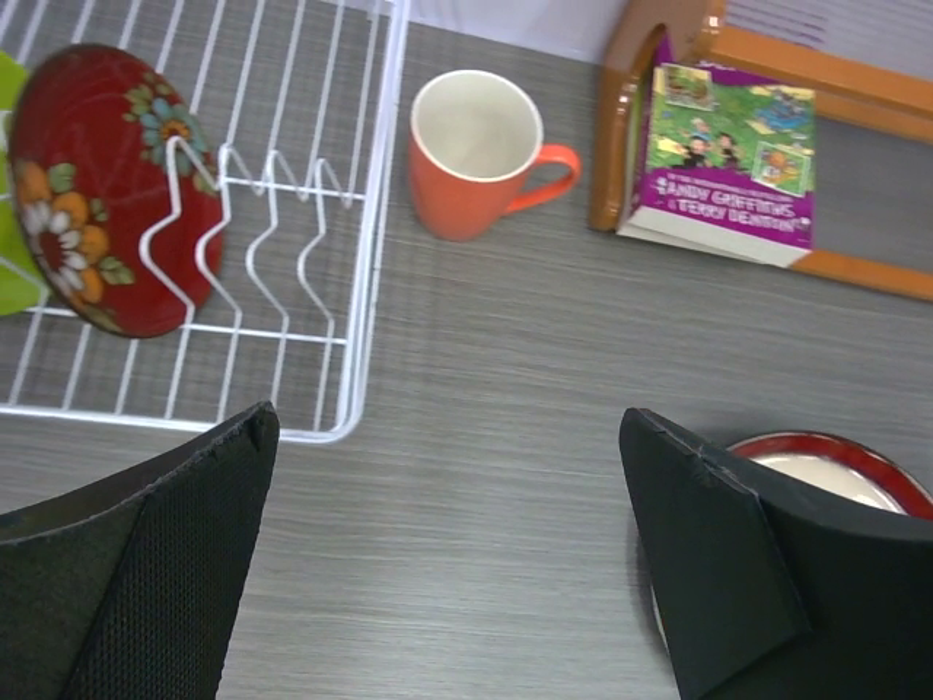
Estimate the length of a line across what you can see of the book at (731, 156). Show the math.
Actual span ≈ 13.7 cm
Endpoints: (630, 137), (813, 173)
Span in pixels = √((813 − 630)² + (173 − 137)²) = 187 px
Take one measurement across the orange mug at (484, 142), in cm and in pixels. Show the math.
Actual span ≈ 9.1 cm
Endpoints: (410, 179), (540, 115)
Span in pixels = √((540 − 410)² + (179 − 115)²) = 145 px
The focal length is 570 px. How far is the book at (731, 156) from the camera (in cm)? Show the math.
Distance from the camera = focal length × actual span ÷ span in pixels = 570 × 13.7 ÷ 187 = 41.8 cm
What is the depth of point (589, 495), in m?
0.40
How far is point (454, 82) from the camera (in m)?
0.36
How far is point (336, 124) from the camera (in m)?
0.45
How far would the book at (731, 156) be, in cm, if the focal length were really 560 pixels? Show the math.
Distance from the camera = focal length × actual span ÷ span in pixels = 560 × 13.7 ÷ 187 = 41.0 cm
